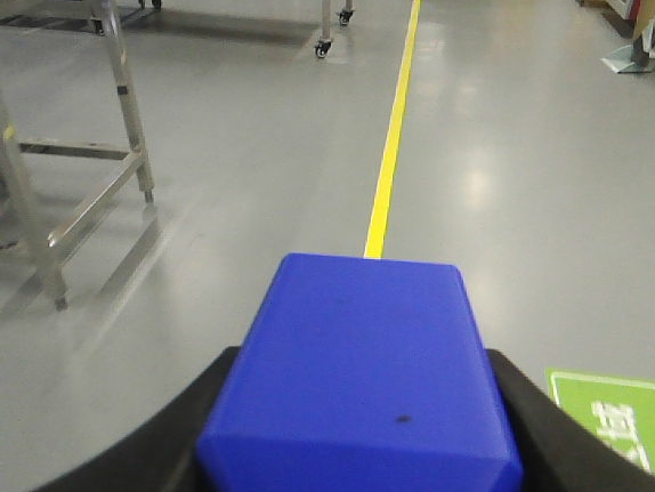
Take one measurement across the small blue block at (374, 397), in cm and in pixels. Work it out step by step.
Physical size ≈ 4.5 cm
Opposite edges: (219, 397), (500, 397)
Size in pixels = 500 − 219 = 281 px
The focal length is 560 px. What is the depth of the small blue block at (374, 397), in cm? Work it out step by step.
Distance = focal length × physical size ÷ size in pixels = 560 × 4.5 ÷ 281 = 9.0 cm
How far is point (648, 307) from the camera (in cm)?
166.0
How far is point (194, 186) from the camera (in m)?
2.107
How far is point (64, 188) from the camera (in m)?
2.055
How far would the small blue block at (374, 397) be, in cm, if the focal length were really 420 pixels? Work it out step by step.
Distance = focal length × physical size ÷ size in pixels = 420 × 4.5 ÷ 281 = 6.7 cm
